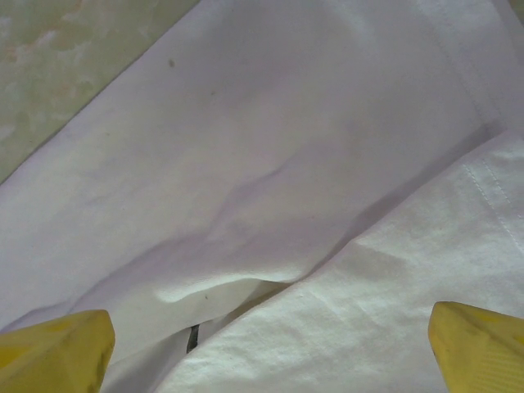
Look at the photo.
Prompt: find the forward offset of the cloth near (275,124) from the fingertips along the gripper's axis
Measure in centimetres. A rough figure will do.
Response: 9 centimetres in the pointing direction.

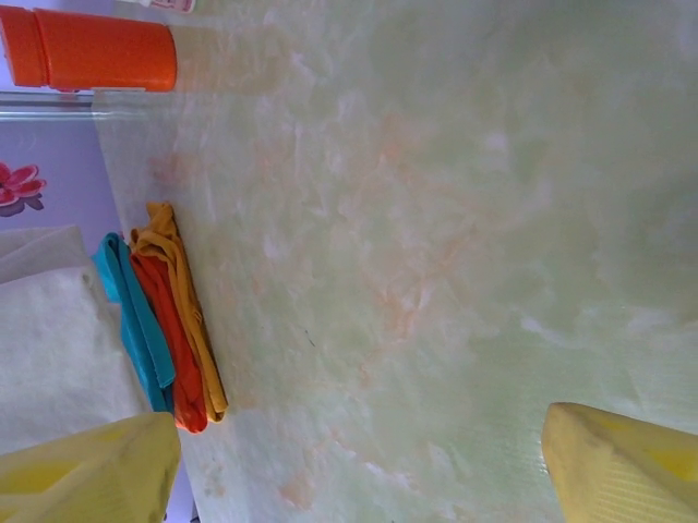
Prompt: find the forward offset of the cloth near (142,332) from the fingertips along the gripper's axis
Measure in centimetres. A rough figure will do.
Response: 27 centimetres in the pointing direction.

